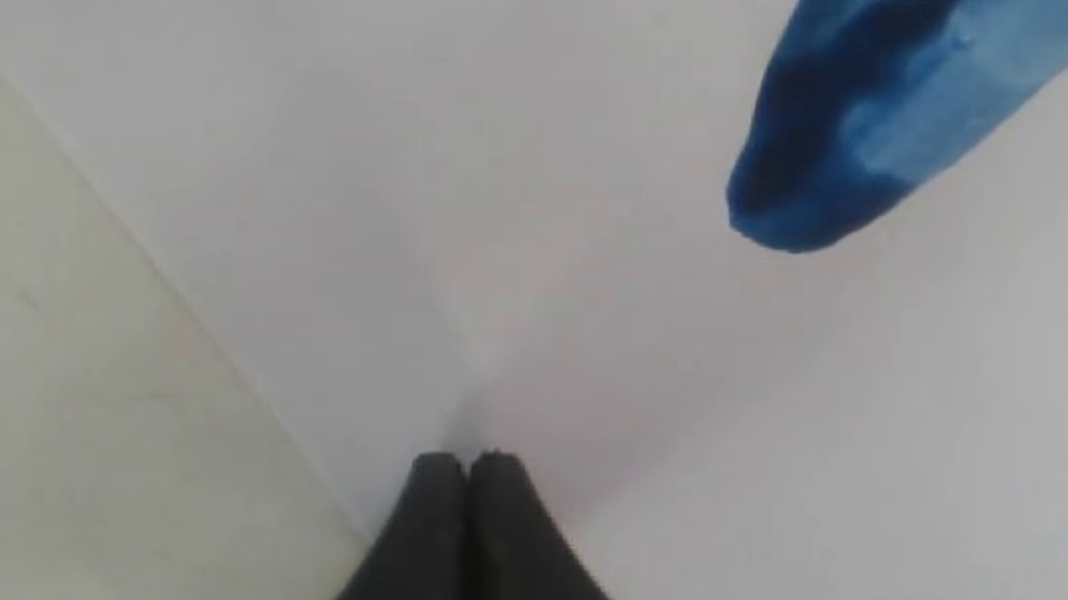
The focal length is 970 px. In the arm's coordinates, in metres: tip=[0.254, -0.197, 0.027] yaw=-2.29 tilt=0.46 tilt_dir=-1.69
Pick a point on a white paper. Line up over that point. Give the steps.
White paper: pixel (409, 94)
Spot straight below the gripper: (438, 502)
Error right in the image ≈ -0.004 m
Error up in the image ≈ 0.053 m
Image right, in the arm's axes = (cos(yaw), sin(yaw)) = (cos(-2.29), sin(-2.29)) = (-0.659, -0.752)
Image up, in the arm's axes = (-sin(yaw), cos(yaw)) = (0.752, -0.659)
Move = error right * image right + error up * image up = -0.004 * (-0.659, -0.752) + 0.053 * (0.752, -0.659) = (0.042, -0.032) m
Goal = tip + move = (0.254, -0.197) + (0.042, -0.032) = (0.296, -0.229) m
Distance to move = sqrt(0.042^2 + (-0.032)^2) = 0.053 m
Lined up already (within 0.02 m)? 0.053 >= 0.02, so no
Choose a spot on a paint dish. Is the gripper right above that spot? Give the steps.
Paint dish: pixel (942, 8)
Spot straight below the gripper: (438, 502)
Error right in the image ≈ 0.081 m
Error up in the image ≈ 0.068 m
Image right, in the arm's axes = (cos(yaw), sin(yaw)) = (cos(-2.29), sin(-2.29)) = (-0.659, -0.752)
Image up, in the arm's axes = (-sin(yaw), cos(yaw)) = (0.752, -0.659)
Move = error right * image right + error up * image up = 0.081 * (-0.659, -0.752) + 0.068 * (0.752, -0.659) = (-0.002, -0.106) m
Goal = tip + move = (0.254, -0.197) + (-0.002, -0.106) = (0.252, -0.303) m
Distance to move = sqrt((-0.002)^2 + (-0.106)^2) = 0.106 m
Lined up (within 0.02 m)? 0.106 >= 0.02, so no
